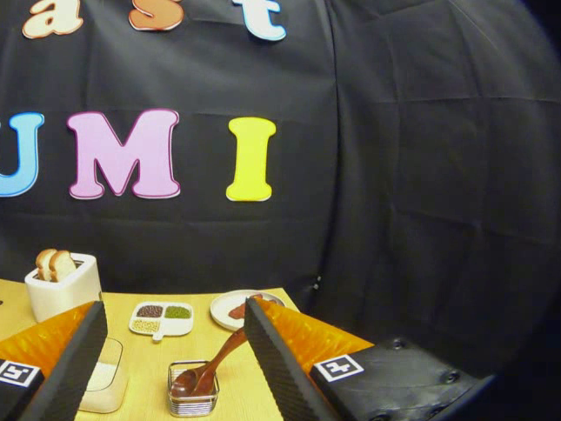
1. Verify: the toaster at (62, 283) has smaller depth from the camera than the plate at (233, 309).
Yep
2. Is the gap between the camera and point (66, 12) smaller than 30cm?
Nope
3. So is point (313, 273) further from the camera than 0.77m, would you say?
Yep
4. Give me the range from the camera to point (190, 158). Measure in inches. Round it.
Around 33in
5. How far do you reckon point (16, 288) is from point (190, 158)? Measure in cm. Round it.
Around 77cm
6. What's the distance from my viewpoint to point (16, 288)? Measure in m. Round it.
Around 0.56m
